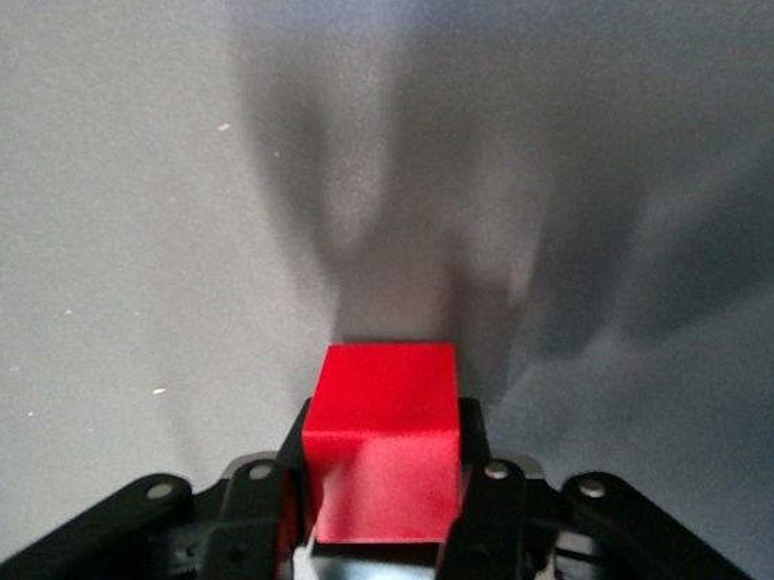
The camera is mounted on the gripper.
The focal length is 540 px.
> Estimate the red cube's real width, not how big it looks in the image. Tell me briefly.
1.4 in wide.
> Find the depth of the red cube. Tell me briefly.
Depth: 4.7 in.
> What would the red cube measure tip to tip? Tell me briefly.
1.9 in.
